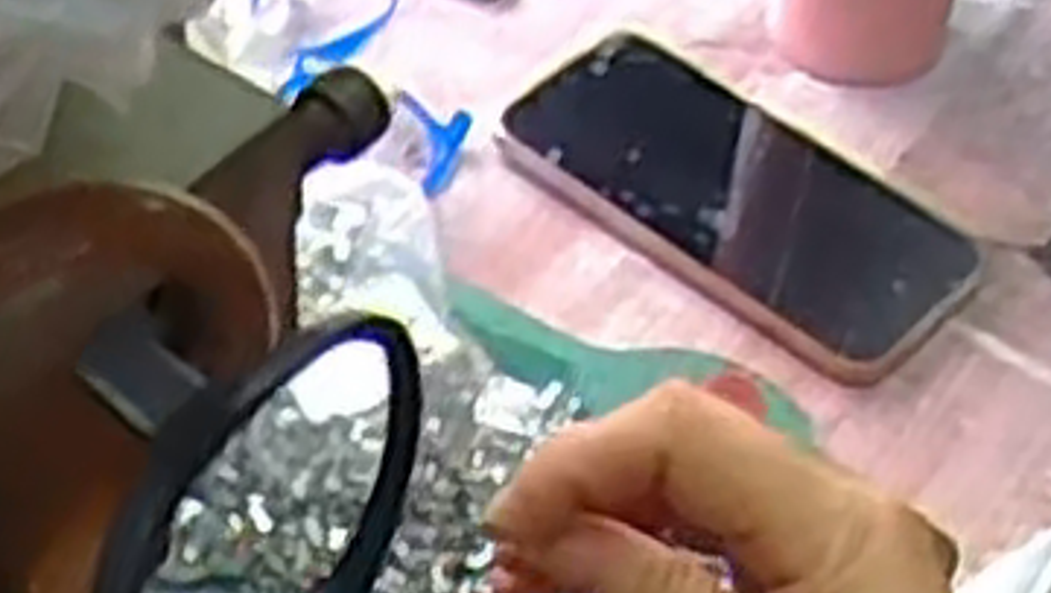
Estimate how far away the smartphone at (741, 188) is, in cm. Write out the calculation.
Edge pixels: (547, 73), (938, 330)
Actual span across the view ≈ 15.6 cm
Span in the image = √((938 − 547)² + (330 − 73)²) = 468 px
Focal length ≈ 1970 px
Distance = focal length × actual span / span in the image = 1970 × 15.6 / 468 = 65.7 cm
